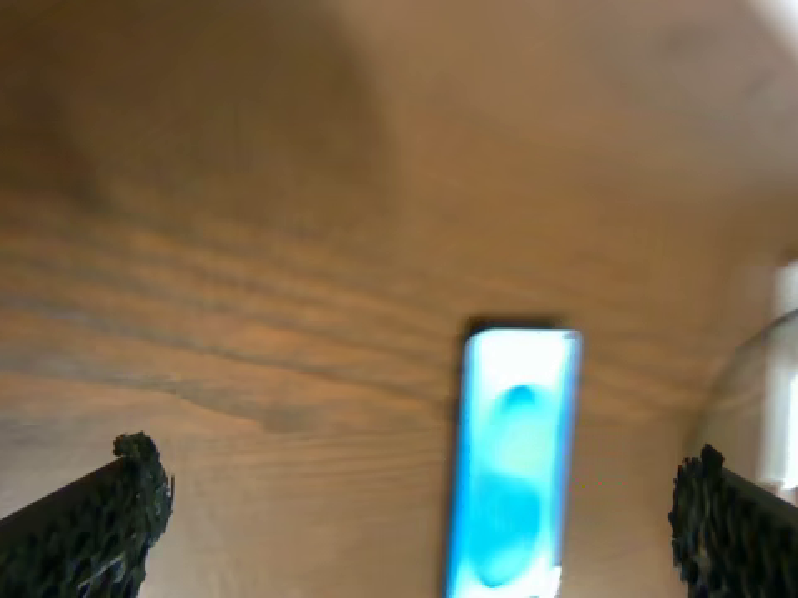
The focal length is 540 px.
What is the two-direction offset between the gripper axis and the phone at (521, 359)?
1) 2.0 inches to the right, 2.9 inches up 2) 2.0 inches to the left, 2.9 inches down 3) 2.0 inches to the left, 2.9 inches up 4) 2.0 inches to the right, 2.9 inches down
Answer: 4) 2.0 inches to the right, 2.9 inches down
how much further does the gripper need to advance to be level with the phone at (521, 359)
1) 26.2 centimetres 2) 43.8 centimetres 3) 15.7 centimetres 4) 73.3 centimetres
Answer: 3) 15.7 centimetres
